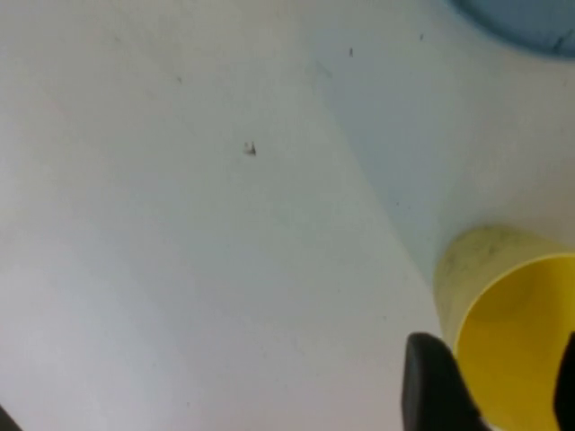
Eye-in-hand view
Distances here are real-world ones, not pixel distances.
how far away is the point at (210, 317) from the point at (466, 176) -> ~15.0 cm
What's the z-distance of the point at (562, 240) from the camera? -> ~27.2 cm
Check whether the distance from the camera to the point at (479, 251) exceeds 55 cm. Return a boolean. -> false
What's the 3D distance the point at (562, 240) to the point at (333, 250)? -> ~11.3 cm
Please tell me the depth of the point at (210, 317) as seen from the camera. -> ~29.4 cm
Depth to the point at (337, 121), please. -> ~26.2 cm
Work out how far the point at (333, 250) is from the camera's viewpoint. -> ~28.0 cm
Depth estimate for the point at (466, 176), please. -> ~26.5 cm
